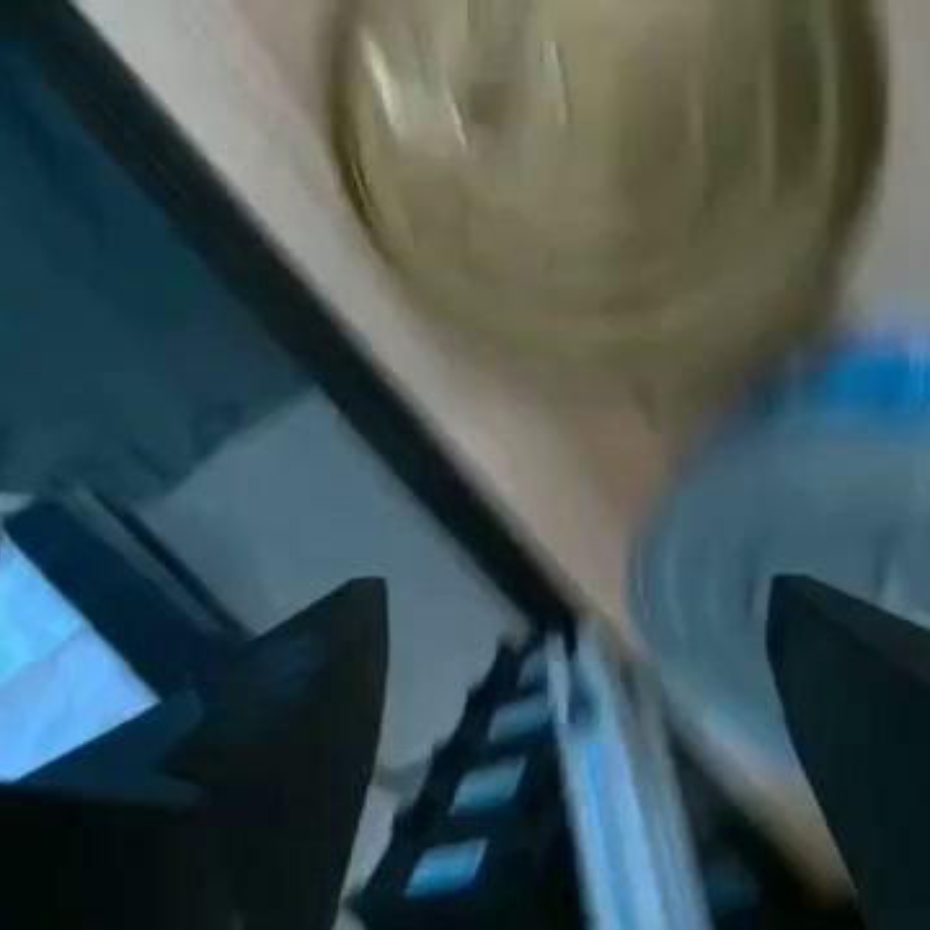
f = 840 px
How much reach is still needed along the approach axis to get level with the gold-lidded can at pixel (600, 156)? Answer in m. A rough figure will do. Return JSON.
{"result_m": 0.04}
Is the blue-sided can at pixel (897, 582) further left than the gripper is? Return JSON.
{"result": false}
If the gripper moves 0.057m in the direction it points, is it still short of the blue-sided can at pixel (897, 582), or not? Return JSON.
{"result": false}
